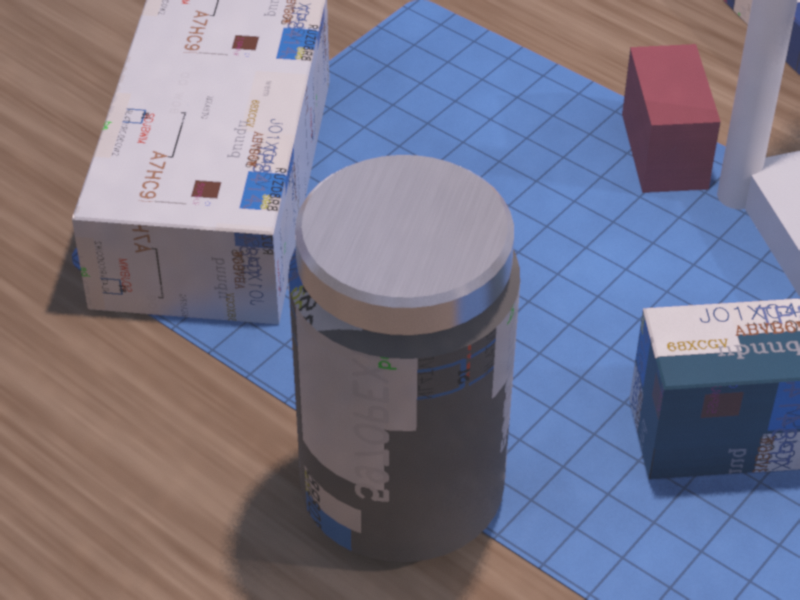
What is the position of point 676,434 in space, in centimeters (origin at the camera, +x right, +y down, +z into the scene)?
(9.1, 4.4, 57.5)

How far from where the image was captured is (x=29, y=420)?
0.61 meters

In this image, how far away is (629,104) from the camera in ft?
2.32

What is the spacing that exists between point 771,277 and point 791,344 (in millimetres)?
92

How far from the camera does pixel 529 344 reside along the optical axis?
25.01 inches

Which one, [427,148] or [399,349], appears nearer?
[399,349]

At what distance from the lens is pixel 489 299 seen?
0.49 metres

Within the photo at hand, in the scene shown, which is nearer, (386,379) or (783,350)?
(386,379)

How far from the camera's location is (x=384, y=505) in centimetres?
54.1

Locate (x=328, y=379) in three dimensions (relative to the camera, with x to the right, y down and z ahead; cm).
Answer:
(-2.1, 2.3, 51.0)

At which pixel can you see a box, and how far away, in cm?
(205,160), 63.3 cm

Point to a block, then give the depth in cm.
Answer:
[670, 118], 66.9 cm

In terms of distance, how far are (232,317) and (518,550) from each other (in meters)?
0.14

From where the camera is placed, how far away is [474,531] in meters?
0.56

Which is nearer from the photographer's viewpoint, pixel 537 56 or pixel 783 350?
pixel 783 350

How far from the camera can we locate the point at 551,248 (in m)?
0.67

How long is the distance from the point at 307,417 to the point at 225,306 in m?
0.11

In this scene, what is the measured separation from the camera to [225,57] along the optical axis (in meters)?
0.67

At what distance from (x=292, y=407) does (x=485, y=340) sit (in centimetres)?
13.4
